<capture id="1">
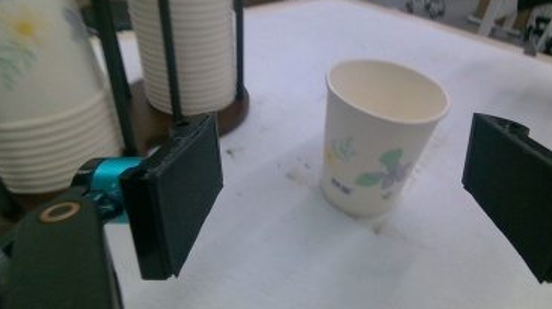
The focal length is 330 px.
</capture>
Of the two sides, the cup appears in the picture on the right.
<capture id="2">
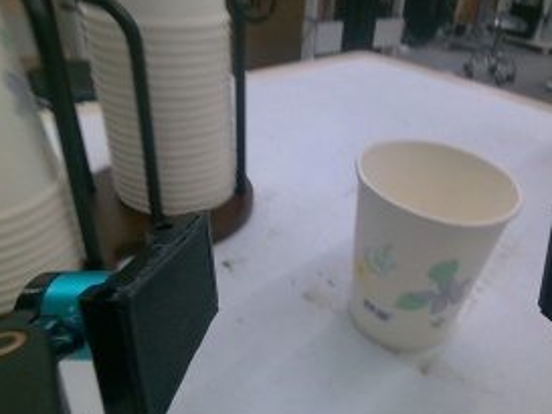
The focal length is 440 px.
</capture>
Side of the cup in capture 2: right.
